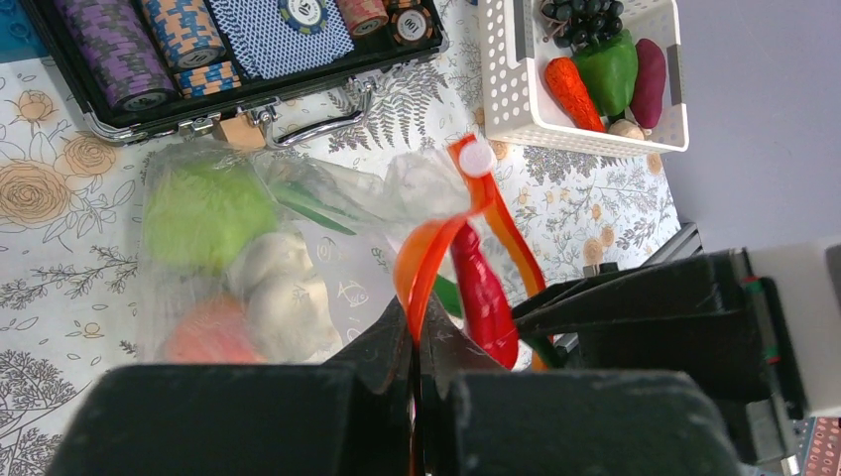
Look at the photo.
closer to camera: the basket located at (x=527, y=119) or the red chili?
the red chili
What would you say the width of the lime-green ball is (cm)?
8.5 cm
Determine the distance from the red chili located at (x=489, y=321) to the lime-green ball located at (x=208, y=212). Report lengths in cm.
20.6 cm
